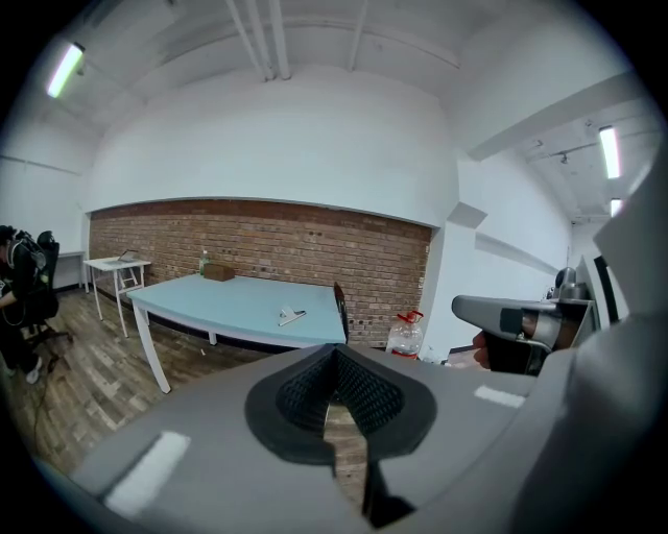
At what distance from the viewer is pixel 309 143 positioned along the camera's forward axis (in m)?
1.068

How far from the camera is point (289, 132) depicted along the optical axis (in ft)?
3.416

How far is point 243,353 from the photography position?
1.317 meters

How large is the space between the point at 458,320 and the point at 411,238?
992 mm

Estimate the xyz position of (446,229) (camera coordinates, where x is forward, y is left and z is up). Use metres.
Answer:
(1.189, -0.991, 0.328)

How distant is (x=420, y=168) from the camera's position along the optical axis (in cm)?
115.8

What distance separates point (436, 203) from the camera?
1210mm

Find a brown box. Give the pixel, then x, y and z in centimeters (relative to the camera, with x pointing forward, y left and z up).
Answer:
(217, 272), at (101.8, 86.4, -4.2)

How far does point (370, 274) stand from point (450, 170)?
4.029 feet

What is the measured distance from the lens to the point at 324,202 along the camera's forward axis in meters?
1.144

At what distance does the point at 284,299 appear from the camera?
2.979ft

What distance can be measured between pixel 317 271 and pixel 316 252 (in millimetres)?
162

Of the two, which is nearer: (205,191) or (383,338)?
(205,191)

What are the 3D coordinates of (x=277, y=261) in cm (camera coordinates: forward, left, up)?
(129.9, 48.2, 5.1)

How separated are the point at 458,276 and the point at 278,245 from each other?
5.490 feet

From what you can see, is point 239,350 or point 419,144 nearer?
point 419,144

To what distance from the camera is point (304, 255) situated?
4.304 feet
